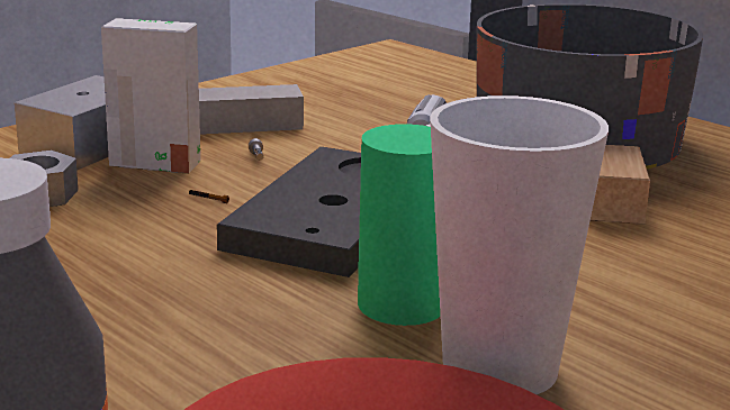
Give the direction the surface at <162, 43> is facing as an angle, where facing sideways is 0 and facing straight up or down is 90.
roughly 0°

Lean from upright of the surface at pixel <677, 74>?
roughly 3°

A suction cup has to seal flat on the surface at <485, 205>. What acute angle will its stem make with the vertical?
roughly 85°

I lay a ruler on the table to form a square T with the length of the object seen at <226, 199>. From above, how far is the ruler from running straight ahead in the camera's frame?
roughly 24°

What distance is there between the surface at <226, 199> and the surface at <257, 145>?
roughly 0.08 metres

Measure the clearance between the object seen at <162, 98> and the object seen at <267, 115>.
roughly 0.05 metres

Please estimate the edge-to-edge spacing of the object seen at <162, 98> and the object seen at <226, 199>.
roughly 0.03 metres

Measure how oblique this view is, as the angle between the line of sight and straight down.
roughly 68°

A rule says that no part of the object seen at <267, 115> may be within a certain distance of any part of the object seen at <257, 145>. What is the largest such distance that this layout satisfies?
roughly 0.04 metres

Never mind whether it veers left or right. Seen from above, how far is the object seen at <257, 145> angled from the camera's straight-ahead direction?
roughly 14°

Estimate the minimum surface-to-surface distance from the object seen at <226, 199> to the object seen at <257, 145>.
roughly 0.06 metres

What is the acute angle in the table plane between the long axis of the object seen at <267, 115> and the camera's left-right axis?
roughly 12°

